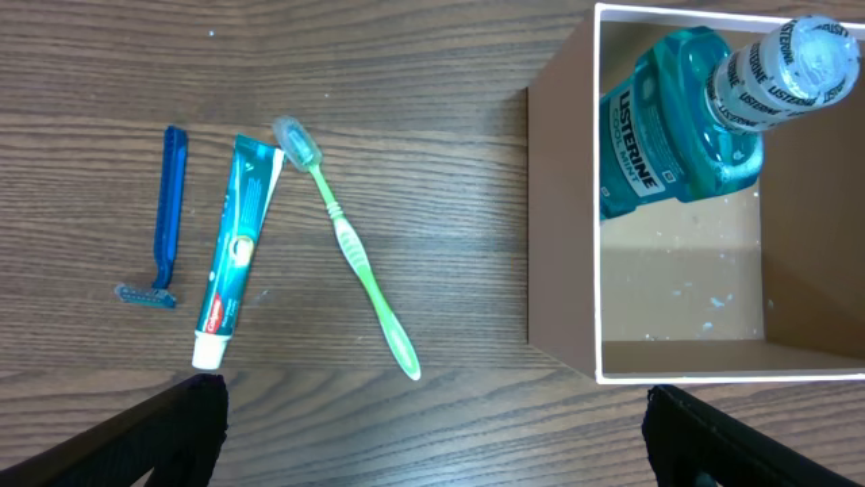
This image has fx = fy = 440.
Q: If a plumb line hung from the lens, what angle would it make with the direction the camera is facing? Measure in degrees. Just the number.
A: 8
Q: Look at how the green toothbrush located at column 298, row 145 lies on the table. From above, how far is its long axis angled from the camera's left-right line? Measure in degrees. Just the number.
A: 62
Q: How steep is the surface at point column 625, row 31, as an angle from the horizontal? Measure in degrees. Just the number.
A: 89
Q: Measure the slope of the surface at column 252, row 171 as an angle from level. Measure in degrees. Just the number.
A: 34
